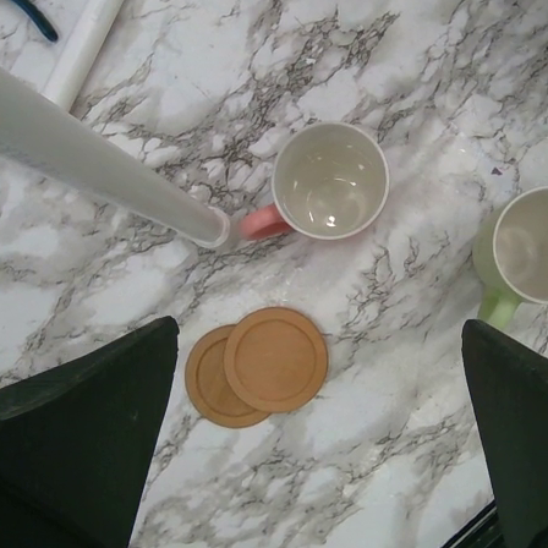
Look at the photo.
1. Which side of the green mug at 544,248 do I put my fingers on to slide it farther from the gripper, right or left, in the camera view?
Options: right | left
left
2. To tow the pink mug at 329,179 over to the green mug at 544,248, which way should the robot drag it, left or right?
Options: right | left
right
